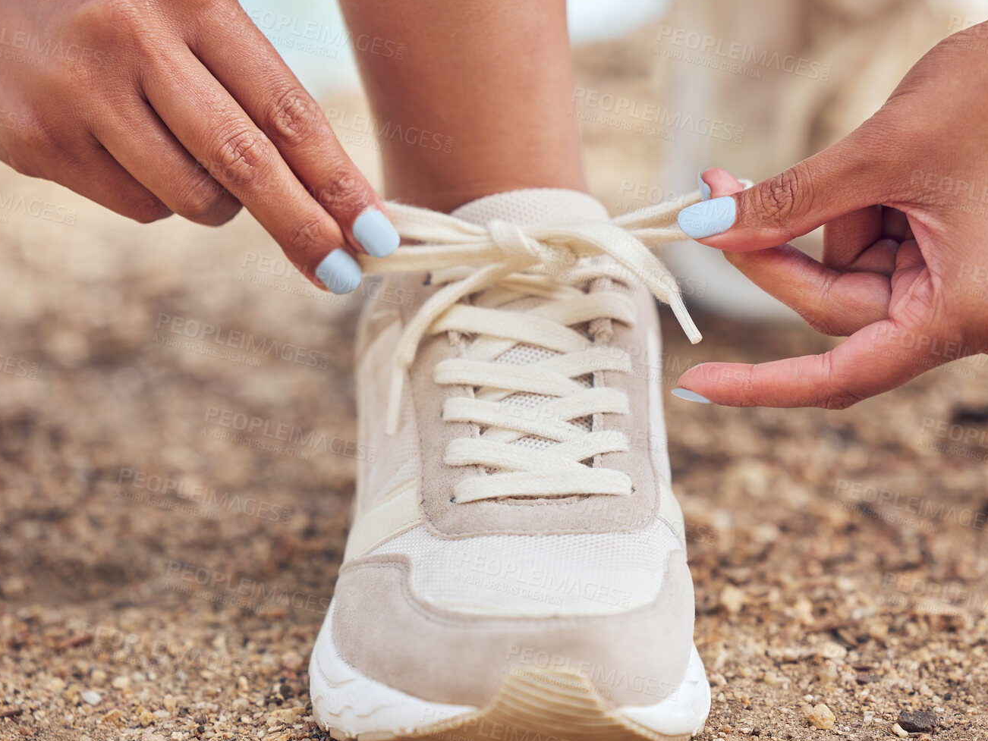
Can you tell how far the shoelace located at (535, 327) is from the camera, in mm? Roughly 415 millimeters
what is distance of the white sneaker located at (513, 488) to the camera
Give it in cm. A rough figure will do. Roughly 38 centimeters
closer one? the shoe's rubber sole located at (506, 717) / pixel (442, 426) The shoe's rubber sole located at (506, 717)
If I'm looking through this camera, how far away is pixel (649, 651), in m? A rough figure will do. Roughly 0.34 meters
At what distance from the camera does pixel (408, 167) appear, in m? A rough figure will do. Roughly 0.44 meters
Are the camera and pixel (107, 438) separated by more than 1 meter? Nope
